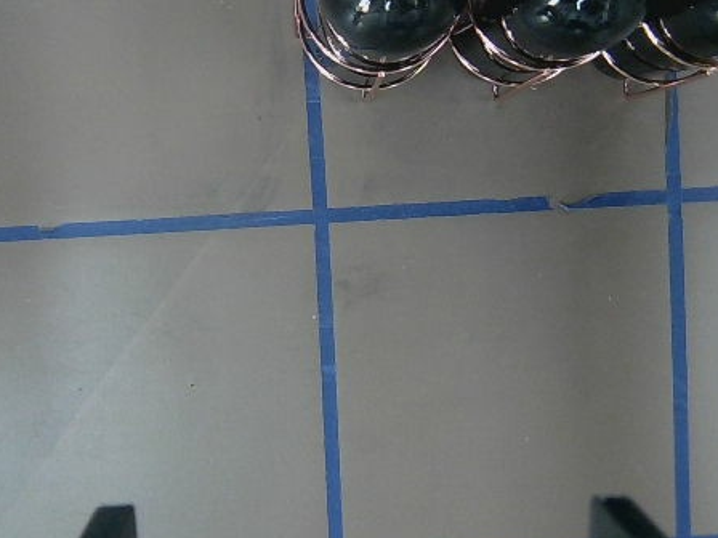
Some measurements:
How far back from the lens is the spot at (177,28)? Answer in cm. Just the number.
47.7
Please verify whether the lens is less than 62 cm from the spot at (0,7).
yes
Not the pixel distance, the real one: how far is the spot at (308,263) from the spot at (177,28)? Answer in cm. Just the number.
17.9
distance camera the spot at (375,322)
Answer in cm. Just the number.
50.3
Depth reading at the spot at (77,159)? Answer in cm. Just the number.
48.0
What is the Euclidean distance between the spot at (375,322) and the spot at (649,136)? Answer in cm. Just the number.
22.1
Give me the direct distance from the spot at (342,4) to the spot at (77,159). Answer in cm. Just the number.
24.1
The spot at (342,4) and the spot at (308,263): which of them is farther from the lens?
spot at (308,263)
